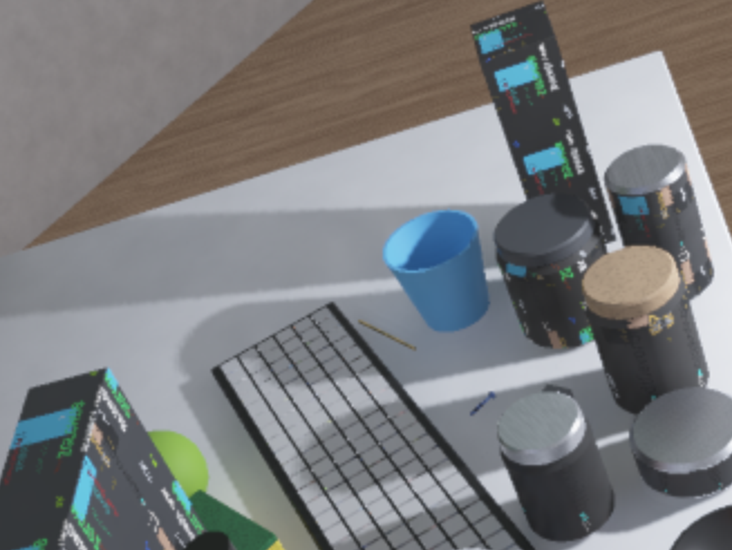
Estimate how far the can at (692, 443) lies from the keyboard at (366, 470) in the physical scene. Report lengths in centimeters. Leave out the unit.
26.3
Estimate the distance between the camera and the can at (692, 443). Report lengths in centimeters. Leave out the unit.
101.1
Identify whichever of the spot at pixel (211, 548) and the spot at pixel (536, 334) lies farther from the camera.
spot at pixel (536, 334)
